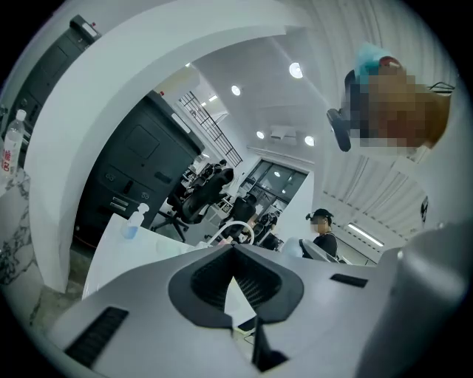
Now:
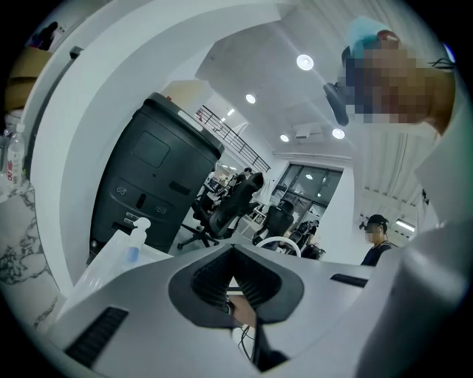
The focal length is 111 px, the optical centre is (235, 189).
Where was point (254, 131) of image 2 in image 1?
[232, 122]
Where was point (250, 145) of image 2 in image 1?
[226, 135]
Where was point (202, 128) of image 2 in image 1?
[189, 130]
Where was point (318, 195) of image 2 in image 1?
[283, 191]
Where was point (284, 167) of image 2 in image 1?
[255, 162]
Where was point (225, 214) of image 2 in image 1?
[197, 202]
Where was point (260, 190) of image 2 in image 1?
[230, 183]
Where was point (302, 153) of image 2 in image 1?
[274, 152]
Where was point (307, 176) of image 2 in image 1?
[275, 173]
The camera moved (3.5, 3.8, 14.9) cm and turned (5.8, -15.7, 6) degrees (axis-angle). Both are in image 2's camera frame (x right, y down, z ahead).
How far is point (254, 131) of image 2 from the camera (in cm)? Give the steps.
In image 1: (232, 122)
Lens distortion: too large to triangulate
Depth by eye ≈ 592.4 cm
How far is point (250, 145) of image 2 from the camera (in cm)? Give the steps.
In image 1: (226, 135)
Lens distortion: small
Without the rotation = (226, 135) rotated by (-5.8, 15.7, -6) degrees = (252, 148)
Disparity in y = 148 - 145 = 3 px, too small to triangulate
Depth by eye ≈ 606.3 cm
